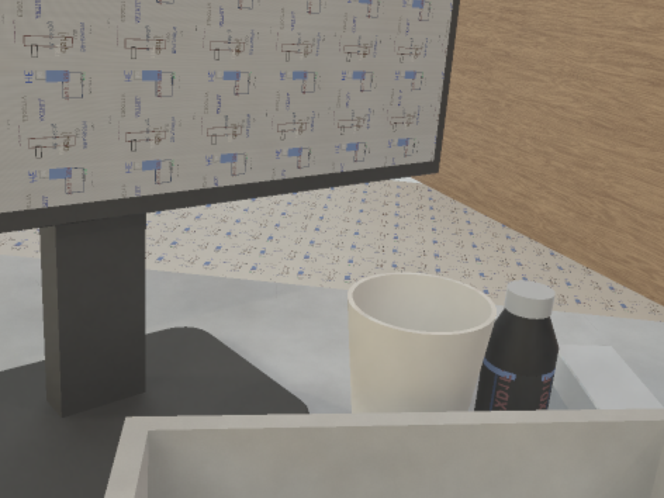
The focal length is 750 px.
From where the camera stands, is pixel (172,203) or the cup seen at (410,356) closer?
The cup seen at (410,356).

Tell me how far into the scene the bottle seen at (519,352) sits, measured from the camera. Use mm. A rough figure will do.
449 mm.

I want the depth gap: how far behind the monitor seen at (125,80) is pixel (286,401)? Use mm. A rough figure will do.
89 mm.

